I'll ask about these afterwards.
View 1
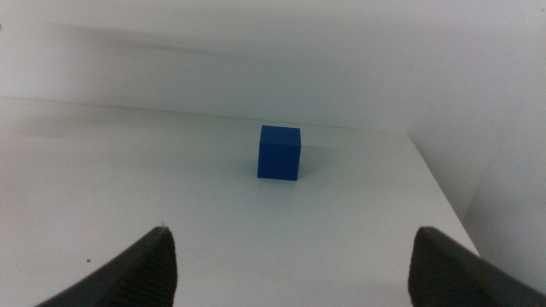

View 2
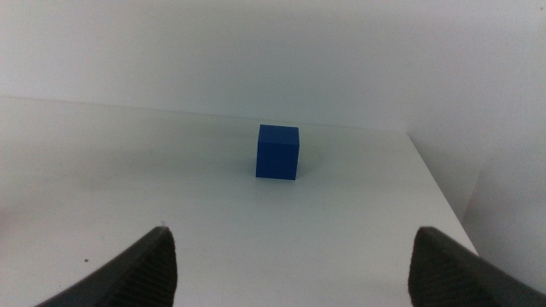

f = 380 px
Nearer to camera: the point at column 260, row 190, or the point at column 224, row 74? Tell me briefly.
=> Going with the point at column 260, row 190.
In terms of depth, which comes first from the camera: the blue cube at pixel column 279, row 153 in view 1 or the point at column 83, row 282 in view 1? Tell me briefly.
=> The point at column 83, row 282 in view 1 is nearer.
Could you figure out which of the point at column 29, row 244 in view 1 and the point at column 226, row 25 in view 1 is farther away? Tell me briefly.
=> The point at column 226, row 25 in view 1 is the farther one.
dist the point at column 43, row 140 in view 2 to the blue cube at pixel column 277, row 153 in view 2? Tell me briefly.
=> Around 12.8 inches.
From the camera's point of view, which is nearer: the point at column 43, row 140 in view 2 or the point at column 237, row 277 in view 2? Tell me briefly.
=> Closer: the point at column 237, row 277 in view 2
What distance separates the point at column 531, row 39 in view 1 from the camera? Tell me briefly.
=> 22.4 inches.
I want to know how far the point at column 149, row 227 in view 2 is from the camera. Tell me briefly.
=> Maybe 15.3 inches.
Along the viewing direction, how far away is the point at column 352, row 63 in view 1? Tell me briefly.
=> Maybe 23.5 inches.
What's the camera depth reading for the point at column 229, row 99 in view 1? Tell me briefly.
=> Close to 24.9 inches.
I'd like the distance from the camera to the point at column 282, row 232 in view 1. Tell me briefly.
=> Maybe 15.8 inches.
